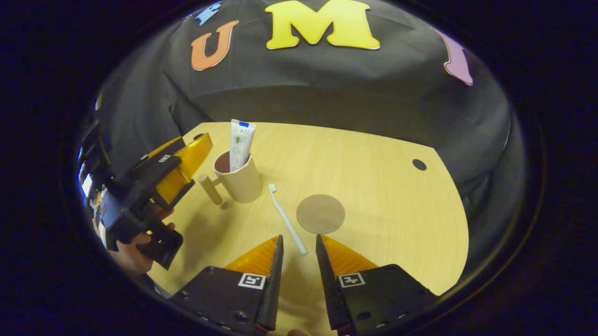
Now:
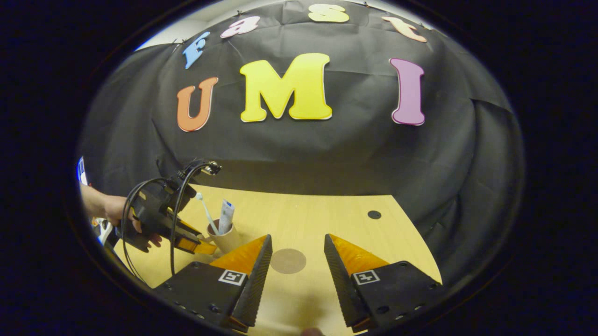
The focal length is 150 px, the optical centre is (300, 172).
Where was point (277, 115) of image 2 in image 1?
[313, 41]
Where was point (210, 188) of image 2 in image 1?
[226, 123]
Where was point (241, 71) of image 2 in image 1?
[266, 9]
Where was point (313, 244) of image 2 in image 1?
[353, 190]
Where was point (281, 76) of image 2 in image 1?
[316, 11]
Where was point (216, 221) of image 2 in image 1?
[226, 154]
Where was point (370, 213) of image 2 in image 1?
[415, 162]
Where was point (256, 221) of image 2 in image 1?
[280, 157]
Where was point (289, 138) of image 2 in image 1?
[328, 63]
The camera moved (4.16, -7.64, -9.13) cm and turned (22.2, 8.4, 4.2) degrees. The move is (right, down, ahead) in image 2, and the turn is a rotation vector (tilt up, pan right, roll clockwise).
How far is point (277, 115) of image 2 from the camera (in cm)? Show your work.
Same point in image 1: (313, 41)
Lens distortion: too large to triangulate
Estimated depth ≈ 51.1 cm
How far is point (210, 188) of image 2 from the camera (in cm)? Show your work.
Same point in image 1: (226, 123)
Lens distortion: too large to triangulate
Estimated depth ≈ 67.1 cm
